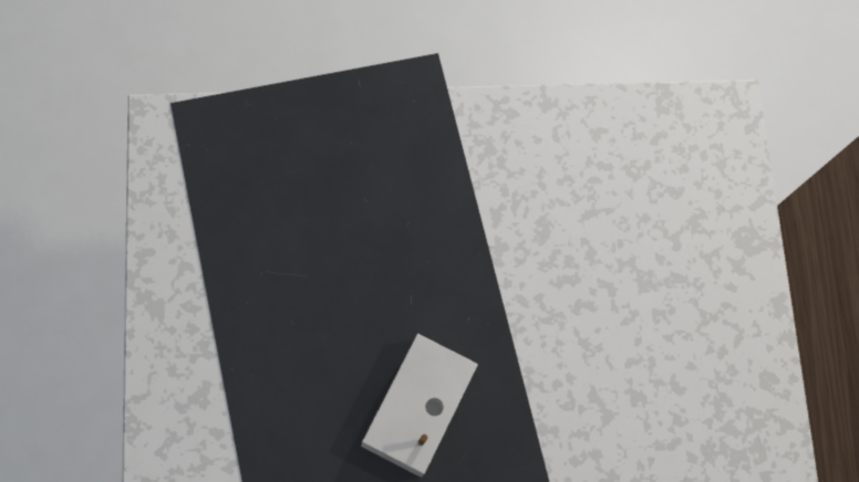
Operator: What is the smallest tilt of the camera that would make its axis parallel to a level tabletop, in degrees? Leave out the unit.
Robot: 73
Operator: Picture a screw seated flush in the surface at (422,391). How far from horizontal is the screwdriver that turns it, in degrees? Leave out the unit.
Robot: 90
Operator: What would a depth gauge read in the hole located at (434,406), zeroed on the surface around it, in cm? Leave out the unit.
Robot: 1.5
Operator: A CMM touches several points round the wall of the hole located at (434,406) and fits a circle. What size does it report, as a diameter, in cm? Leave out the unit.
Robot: 1.5
